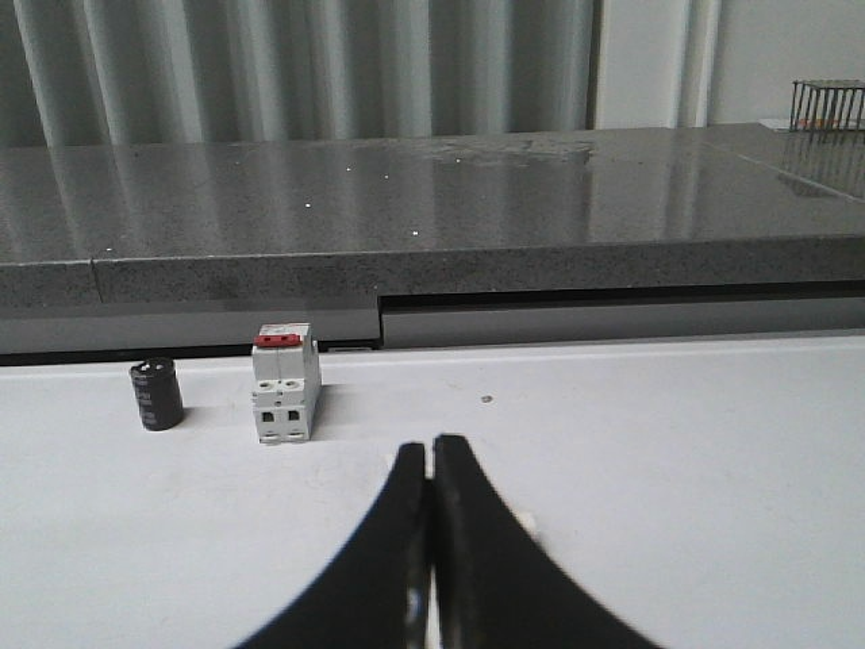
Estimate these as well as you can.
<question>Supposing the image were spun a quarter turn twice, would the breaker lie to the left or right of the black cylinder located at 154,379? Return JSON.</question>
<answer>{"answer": "left"}</answer>
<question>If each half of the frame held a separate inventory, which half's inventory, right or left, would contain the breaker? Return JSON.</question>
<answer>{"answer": "left"}</answer>
